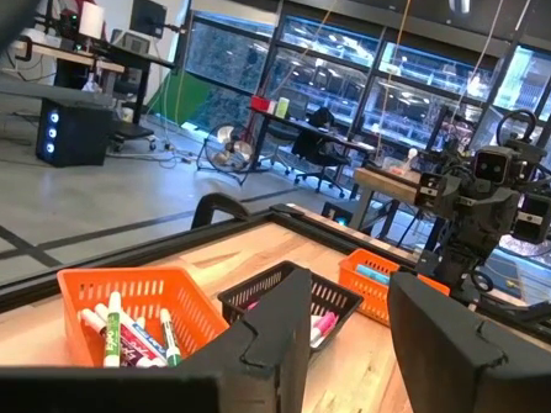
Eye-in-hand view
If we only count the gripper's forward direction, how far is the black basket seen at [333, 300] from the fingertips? 33.3 cm.
